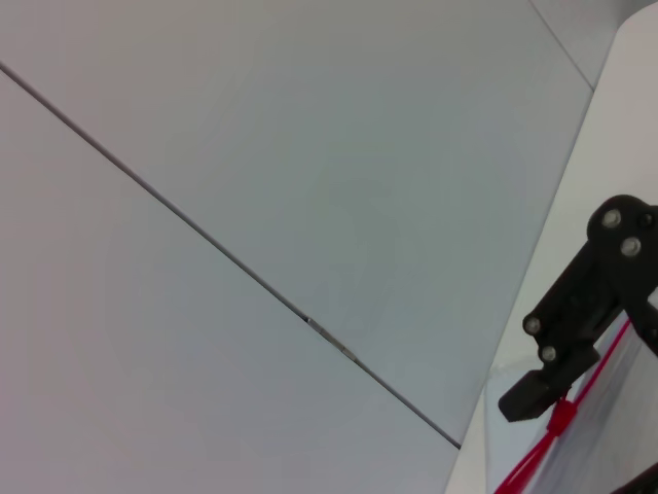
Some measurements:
1. In this picture, how far from the camera is the spot at [301, 344]?
41.2 cm
2. How far does the camera sit from the spot at [489, 98]?
55.2 cm
3. what is distance of the spot at [157, 404] to the camera
35.5 cm
4. How far from the camera would you say the spot at [16, 293] is?
32.0 cm
5. Say how much deeper the spot at [421, 431] sits than the spot at [250, 220].
6.4 cm
6. Need depth of the spot at [94, 422] from the camera.
33.4 cm
